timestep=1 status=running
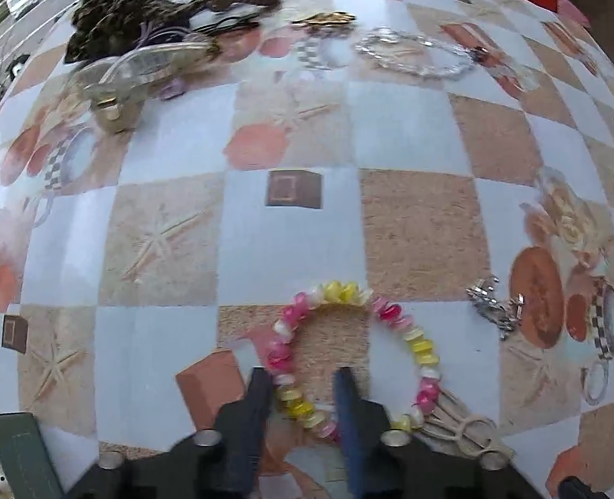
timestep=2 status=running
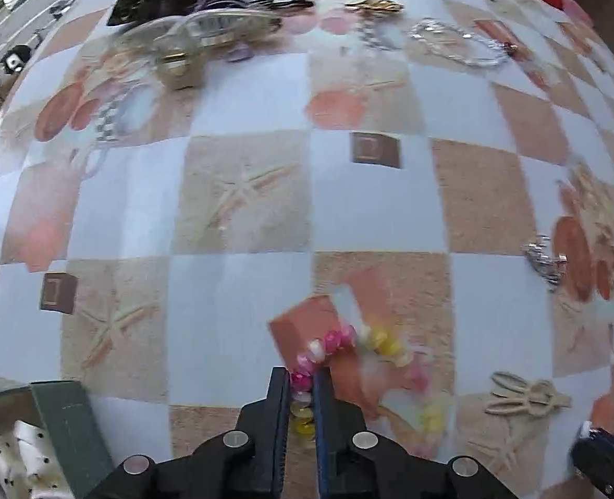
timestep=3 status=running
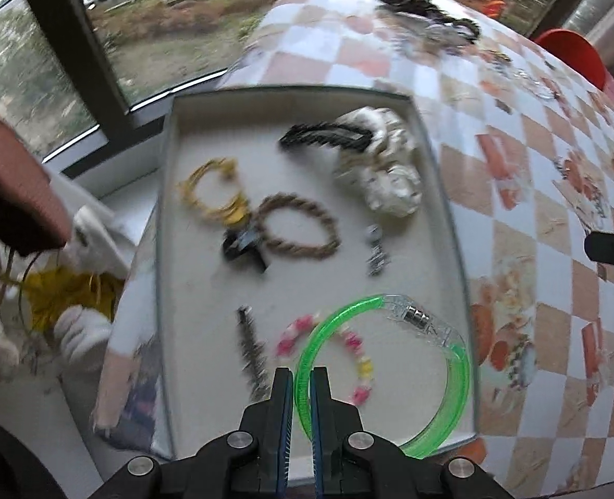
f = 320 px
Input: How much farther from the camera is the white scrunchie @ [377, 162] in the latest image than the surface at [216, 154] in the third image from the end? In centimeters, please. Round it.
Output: 9 cm.
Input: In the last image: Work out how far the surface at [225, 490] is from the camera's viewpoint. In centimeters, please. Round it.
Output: 5 cm.
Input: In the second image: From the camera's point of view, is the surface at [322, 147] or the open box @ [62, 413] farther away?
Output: The surface at [322, 147].
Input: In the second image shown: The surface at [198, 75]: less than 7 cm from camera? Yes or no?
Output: No.
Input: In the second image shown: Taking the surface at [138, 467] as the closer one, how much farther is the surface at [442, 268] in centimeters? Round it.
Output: 8 cm.
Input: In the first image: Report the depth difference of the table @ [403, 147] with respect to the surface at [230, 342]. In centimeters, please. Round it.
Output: 3 cm.
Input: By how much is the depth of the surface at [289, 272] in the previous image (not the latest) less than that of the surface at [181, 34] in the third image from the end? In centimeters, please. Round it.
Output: 4 cm.
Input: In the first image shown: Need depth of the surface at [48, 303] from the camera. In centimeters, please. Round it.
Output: 13 cm.
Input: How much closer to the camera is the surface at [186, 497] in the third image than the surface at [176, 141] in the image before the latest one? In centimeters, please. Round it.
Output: 11 cm.
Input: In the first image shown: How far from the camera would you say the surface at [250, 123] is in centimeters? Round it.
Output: 16 cm.
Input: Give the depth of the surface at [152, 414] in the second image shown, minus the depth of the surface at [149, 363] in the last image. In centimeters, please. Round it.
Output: -9 cm.
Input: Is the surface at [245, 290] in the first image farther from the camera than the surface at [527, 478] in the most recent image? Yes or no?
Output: No.
